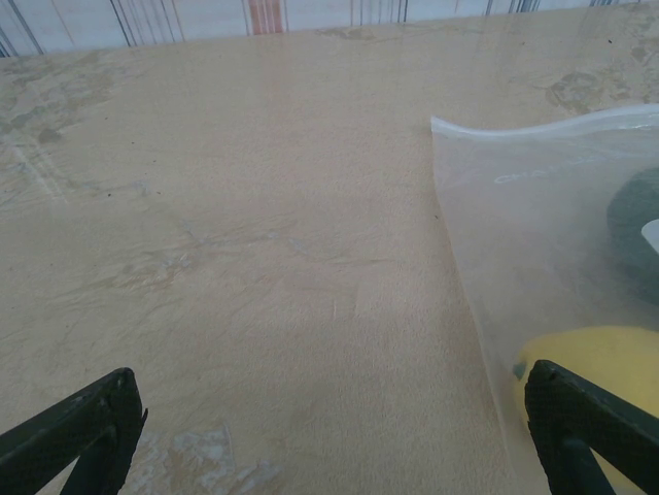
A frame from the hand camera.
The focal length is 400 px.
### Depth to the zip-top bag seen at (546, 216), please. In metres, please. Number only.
0.217

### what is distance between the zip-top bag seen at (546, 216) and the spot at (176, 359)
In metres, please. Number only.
0.201

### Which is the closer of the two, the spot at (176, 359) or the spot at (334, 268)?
spot at (176, 359)

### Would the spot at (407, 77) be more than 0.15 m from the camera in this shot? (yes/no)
yes

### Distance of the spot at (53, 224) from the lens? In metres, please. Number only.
0.227

